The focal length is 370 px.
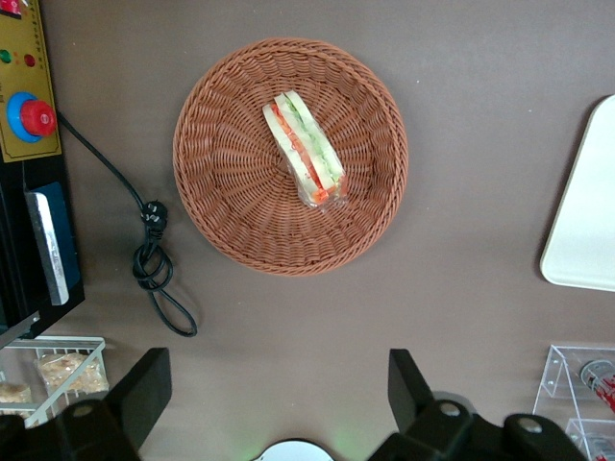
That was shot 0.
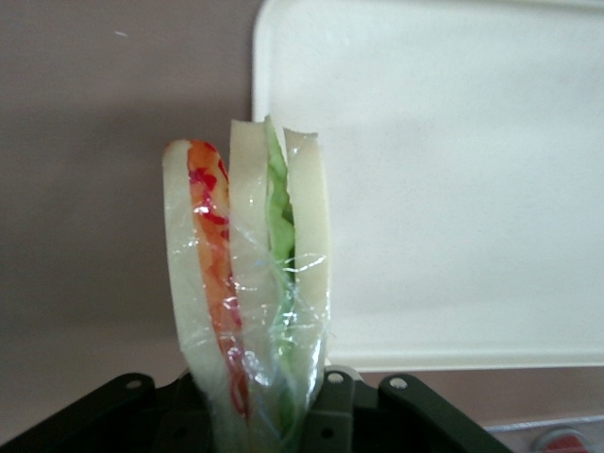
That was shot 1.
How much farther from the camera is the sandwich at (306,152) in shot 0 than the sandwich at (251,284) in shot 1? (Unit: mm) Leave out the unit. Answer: 309
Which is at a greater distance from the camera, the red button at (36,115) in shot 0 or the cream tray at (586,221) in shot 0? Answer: cream tray
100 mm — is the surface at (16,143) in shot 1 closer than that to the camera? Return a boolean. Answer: False
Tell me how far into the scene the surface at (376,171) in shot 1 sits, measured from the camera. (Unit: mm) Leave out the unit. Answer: 239
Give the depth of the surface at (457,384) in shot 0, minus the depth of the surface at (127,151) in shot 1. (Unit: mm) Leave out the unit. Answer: 395
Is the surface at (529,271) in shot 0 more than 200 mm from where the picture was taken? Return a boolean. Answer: True
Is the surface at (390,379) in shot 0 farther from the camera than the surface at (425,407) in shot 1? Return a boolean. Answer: True
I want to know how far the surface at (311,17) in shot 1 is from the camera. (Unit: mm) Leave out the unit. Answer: 198
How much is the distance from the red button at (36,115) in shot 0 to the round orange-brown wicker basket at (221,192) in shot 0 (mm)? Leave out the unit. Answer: 232
